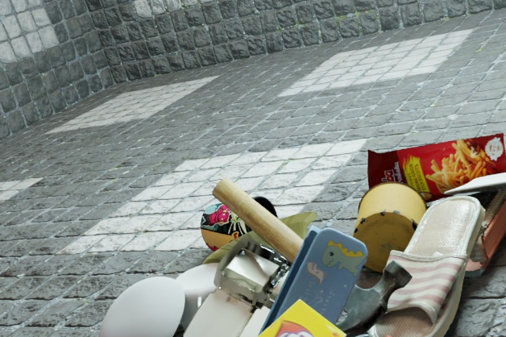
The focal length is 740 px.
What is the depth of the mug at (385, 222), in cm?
102.9
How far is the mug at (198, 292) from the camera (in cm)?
100.6
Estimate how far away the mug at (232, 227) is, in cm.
121.4
